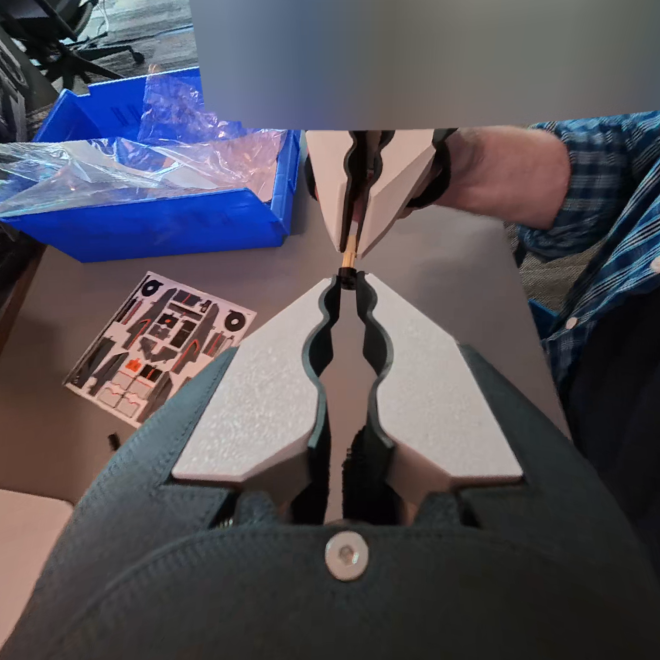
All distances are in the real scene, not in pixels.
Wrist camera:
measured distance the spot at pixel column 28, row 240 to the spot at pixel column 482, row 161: 21.8 inches.
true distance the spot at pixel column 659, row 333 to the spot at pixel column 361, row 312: 9.0 inches.
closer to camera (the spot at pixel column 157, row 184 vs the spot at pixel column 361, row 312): The spot at pixel column 361, row 312.
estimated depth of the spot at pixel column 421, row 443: 2.7 inches.
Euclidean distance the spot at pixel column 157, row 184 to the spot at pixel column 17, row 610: 14.8 inches.
